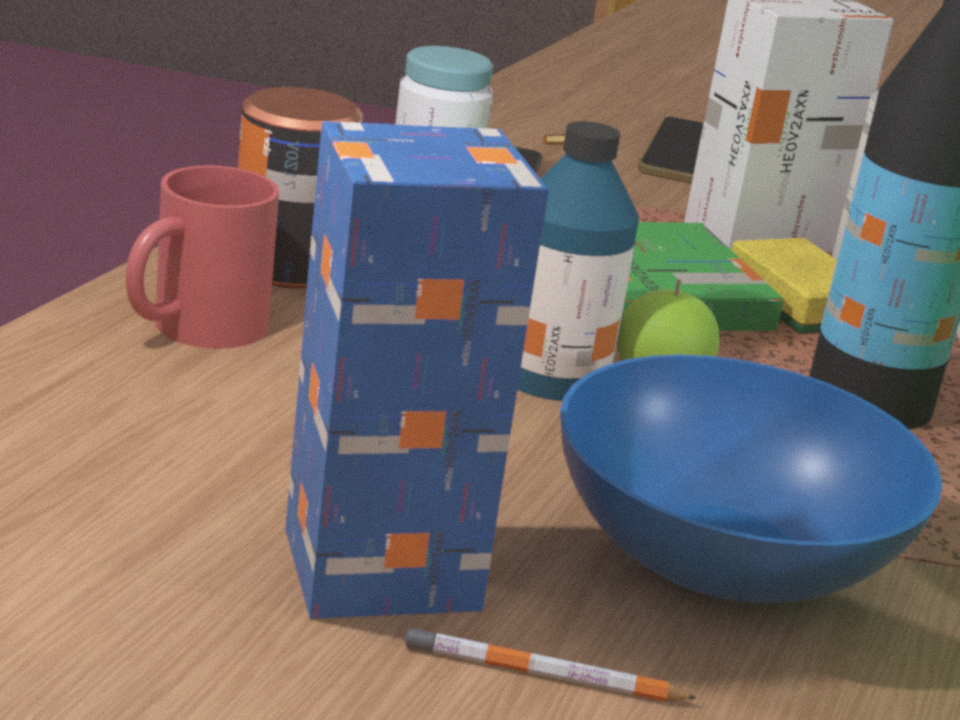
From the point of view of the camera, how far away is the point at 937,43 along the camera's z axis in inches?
33.98

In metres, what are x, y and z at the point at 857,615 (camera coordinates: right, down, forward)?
(0.178, 0.120, 0.759)

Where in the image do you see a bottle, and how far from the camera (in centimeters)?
(579, 264), 88.3 centimeters

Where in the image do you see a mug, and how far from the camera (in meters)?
(209,257), 0.897 meters

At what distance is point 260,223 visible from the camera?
2.959 ft

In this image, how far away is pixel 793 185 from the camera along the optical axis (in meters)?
1.149

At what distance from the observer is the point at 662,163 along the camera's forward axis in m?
1.309

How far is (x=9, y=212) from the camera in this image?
2688 millimetres

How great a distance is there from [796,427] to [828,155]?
1.209 ft

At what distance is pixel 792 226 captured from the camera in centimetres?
116.6

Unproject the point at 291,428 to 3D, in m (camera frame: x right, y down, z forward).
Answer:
(-0.099, 0.036, 0.850)

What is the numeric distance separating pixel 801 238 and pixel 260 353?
414 mm

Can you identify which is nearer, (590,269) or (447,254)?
(447,254)

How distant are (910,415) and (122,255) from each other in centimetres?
185.7

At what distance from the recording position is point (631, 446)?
82.7 cm

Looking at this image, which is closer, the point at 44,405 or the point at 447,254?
the point at 447,254

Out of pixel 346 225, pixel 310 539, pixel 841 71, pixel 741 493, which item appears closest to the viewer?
pixel 346 225

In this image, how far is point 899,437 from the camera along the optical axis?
798 millimetres

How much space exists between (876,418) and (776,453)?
0.185 feet
